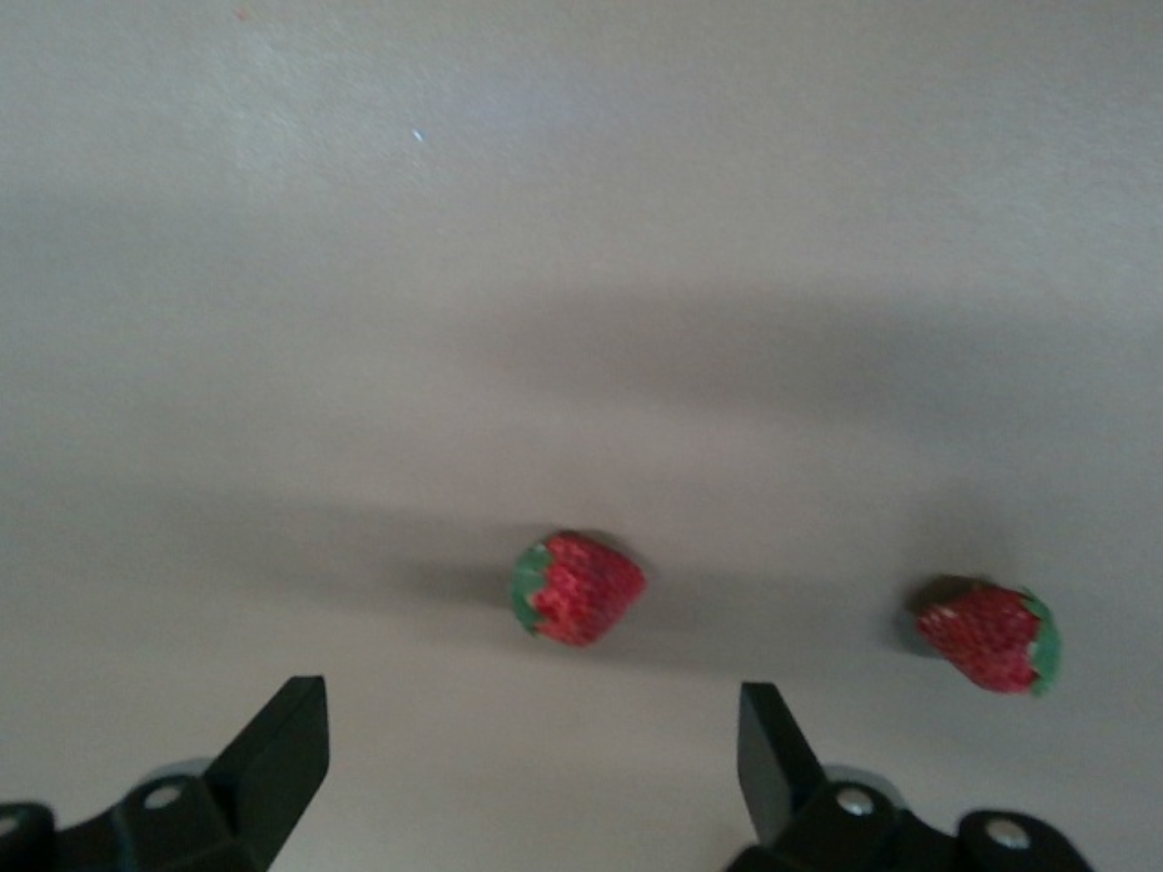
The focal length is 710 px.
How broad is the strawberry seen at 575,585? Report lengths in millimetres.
Looks like 34 mm.
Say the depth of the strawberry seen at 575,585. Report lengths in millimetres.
203 mm or so.
